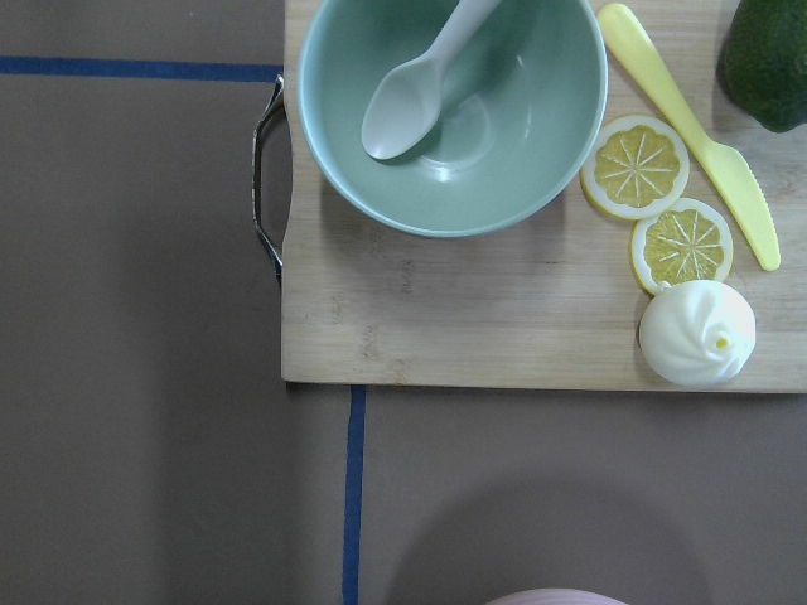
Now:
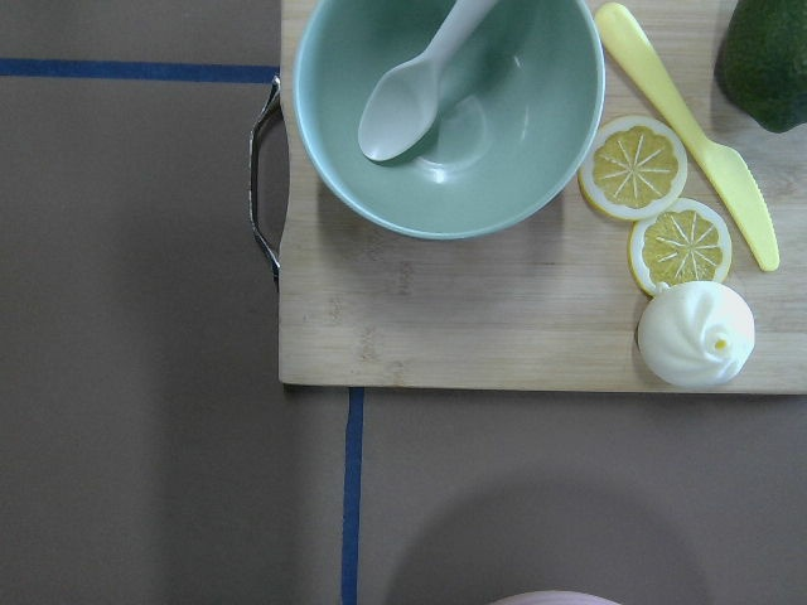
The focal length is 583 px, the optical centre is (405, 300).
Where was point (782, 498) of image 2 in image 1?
[782, 497]
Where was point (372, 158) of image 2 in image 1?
[375, 156]
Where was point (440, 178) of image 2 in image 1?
[443, 176]
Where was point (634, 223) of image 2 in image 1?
[636, 222]
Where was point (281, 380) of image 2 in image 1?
[283, 377]
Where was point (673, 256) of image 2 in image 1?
[675, 255]
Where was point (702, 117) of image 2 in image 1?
[704, 117]
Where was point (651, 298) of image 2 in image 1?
[652, 296]
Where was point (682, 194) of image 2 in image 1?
[684, 194]
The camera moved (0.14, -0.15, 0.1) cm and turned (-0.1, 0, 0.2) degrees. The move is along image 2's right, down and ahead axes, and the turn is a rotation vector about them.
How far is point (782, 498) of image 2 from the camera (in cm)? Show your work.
Match in image 1: (782, 497)
Lens distortion: small
With the camera's turn undone = (782, 497) rotated by (0.1, 0, -0.2) degrees = (782, 495)
Shift in y = 495 - 498 = -3 px, too small to triangulate
Depth by eye ≈ 34.7 cm
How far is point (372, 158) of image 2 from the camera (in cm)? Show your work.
Match in image 1: (375, 156)
Lens distortion: small
With the camera's turn undone = (375, 156) rotated by (0.1, 0, -0.2) degrees = (374, 155)
Shift in y = 155 - 158 = -3 px, too small to triangulate
Depth by eye ≈ 30.2 cm
